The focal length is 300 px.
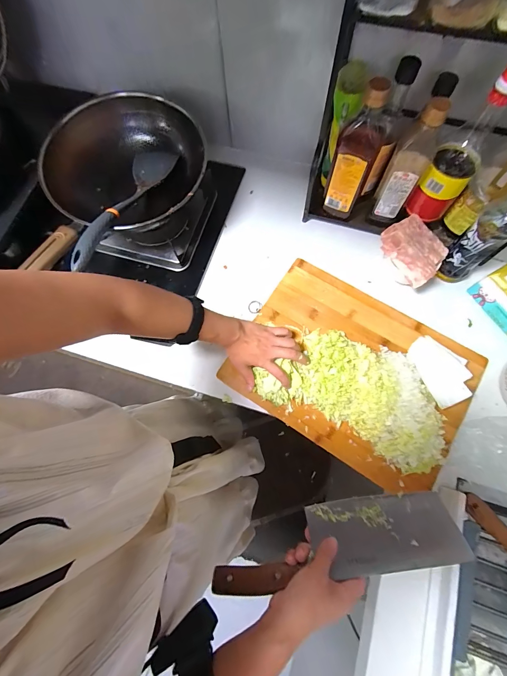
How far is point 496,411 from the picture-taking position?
543mm

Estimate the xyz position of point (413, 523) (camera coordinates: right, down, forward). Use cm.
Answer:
(21.3, 24.6, 39.6)

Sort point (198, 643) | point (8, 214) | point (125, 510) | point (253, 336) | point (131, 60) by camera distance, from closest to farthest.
1. point (125, 510)
2. point (198, 643)
3. point (253, 336)
4. point (8, 214)
5. point (131, 60)

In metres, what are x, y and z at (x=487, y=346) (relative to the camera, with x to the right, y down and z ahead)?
(0.457, 0.016, 0.581)

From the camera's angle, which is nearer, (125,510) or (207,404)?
(125,510)

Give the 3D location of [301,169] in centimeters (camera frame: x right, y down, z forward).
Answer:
(11.5, -40.2, 71.0)

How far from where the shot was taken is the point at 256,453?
0.67m

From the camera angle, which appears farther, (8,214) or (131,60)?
(131,60)

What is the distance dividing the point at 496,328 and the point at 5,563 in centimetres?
75.6

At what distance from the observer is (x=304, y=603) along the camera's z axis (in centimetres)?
31.7

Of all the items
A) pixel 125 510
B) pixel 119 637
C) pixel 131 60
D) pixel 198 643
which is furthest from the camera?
pixel 131 60

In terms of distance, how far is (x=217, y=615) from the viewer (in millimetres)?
345

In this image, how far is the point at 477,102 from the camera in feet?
1.68

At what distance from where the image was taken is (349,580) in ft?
1.16

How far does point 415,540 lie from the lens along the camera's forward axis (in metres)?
0.38

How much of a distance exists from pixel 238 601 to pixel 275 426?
94.0cm

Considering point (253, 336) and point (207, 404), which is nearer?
point (253, 336)

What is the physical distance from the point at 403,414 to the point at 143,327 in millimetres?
432

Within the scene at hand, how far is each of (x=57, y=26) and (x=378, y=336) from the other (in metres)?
0.98

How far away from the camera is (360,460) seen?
1.702ft

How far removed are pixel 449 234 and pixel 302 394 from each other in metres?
0.47

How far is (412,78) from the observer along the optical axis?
456 mm

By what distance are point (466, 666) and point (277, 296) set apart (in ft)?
2.72
